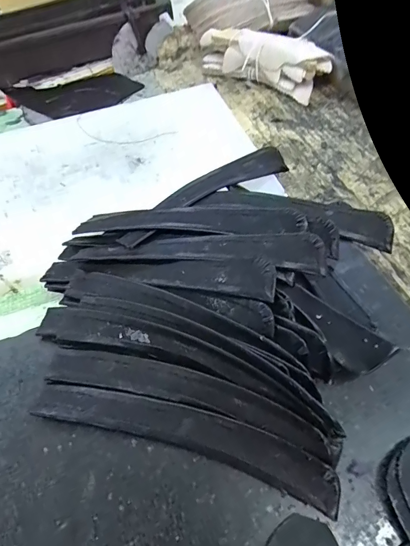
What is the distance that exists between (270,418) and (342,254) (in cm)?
12.4

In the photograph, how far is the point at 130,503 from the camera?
174 mm

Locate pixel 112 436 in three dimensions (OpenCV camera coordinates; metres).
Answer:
(-0.050, 0.088, 0.192)

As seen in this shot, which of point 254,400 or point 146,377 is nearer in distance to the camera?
point 254,400

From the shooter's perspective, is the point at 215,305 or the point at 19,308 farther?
the point at 19,308

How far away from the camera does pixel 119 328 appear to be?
0.211 m

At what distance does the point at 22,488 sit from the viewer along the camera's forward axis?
181 millimetres

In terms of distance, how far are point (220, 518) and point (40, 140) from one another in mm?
356

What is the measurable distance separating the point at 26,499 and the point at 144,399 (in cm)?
7.2

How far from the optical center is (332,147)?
36.4 centimetres

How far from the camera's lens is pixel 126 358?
0.690 ft

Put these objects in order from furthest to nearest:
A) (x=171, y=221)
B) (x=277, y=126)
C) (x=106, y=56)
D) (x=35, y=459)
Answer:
(x=106, y=56)
(x=277, y=126)
(x=171, y=221)
(x=35, y=459)

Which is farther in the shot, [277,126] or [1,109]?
[1,109]

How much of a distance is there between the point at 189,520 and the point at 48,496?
0.071 metres

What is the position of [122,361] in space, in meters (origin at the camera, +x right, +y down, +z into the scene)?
(-0.048, 0.052, 0.210)

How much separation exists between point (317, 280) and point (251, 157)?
13.6cm

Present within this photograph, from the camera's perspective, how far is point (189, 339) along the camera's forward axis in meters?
0.197

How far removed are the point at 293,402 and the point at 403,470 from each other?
0.190ft

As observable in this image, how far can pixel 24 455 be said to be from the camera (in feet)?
0.623

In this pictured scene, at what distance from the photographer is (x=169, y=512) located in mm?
171

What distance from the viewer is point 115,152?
1.115 feet

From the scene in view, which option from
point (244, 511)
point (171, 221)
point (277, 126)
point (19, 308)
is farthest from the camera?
point (277, 126)

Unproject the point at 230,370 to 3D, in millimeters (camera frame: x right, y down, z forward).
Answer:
(13, 51, 187)
